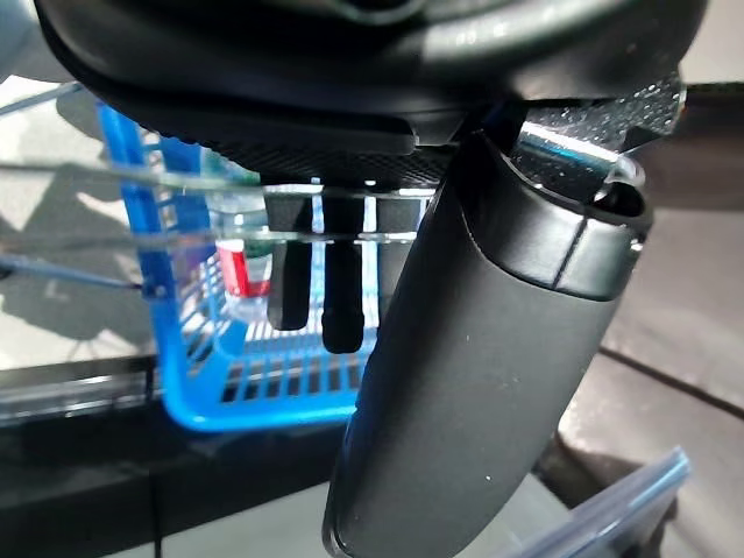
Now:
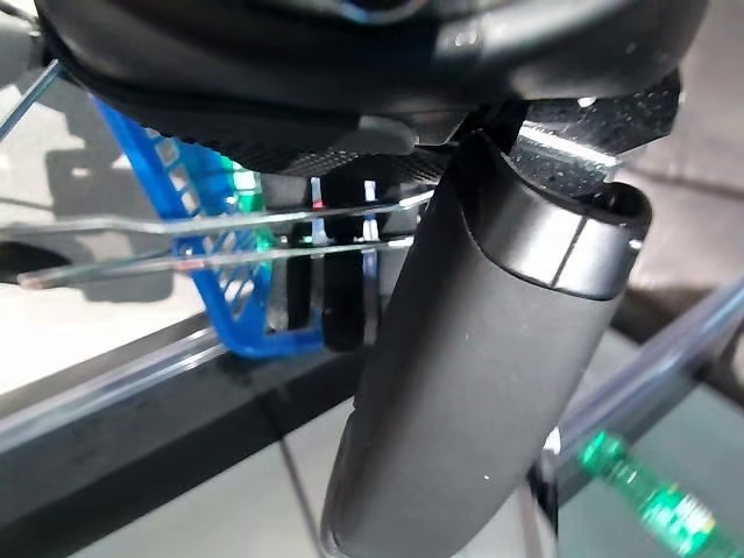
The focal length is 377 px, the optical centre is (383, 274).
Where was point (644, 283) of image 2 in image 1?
[578, 442]
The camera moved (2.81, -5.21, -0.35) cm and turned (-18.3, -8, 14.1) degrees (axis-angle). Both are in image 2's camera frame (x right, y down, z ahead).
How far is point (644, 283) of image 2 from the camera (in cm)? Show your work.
In image 1: (578, 442)
Lens distortion: small
With the camera's turn undone = (578, 442) rotated by (18.3, 8, -14.1) degrees = (656, 263)
Disparity in y = 263 - 283 = -20 px
Pixels from centre = 263 - 274 = -11 px
Depth = (focal length × move down - pixels from centre × move ahead) / disparity = (377 × (-5.21) - (-11) × (-0.35)) / (-20) = (-1964.17 - 3.85) / (-20) = -1968.02 / (-20) = 98.4 cm
